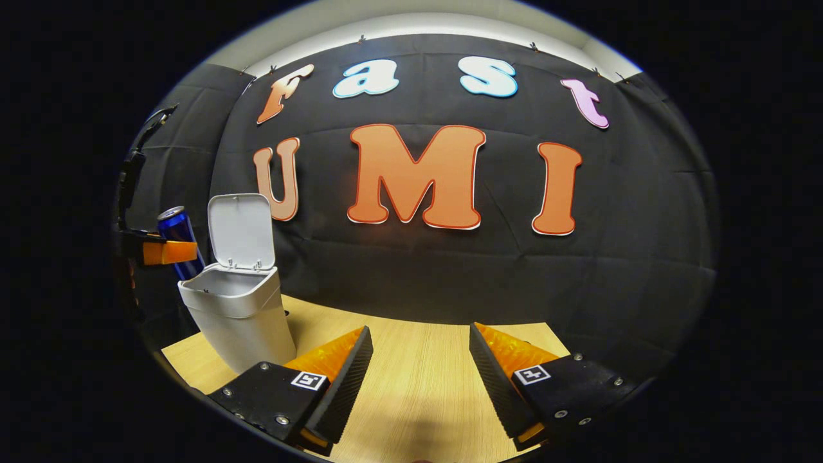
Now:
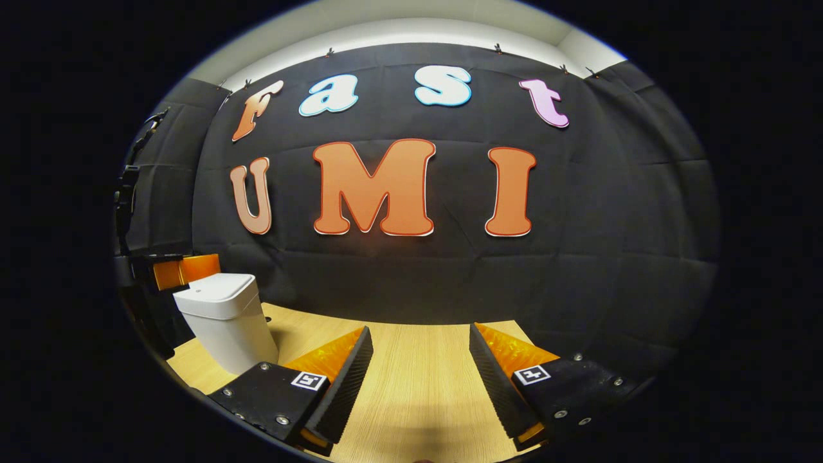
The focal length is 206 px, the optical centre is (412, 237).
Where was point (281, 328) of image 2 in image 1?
[301, 323]
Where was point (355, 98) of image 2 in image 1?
[395, 81]
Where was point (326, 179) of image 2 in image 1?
[364, 162]
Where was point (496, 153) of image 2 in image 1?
[546, 148]
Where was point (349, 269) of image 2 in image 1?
[383, 262]
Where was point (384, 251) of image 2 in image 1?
[423, 244]
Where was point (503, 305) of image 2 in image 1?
[539, 307]
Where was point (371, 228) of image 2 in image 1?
[412, 218]
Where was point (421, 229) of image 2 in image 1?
[467, 222]
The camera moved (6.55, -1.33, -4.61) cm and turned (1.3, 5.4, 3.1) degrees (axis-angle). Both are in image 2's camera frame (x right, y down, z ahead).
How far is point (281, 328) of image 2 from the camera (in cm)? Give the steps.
Match in image 1: (301, 323)
Lens distortion: too large to triangulate
Depth by eye: about 57.7 cm
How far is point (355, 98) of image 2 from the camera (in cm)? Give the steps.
Match in image 1: (395, 81)
Lens distortion: too large to triangulate
Depth by eye: about 51.9 cm
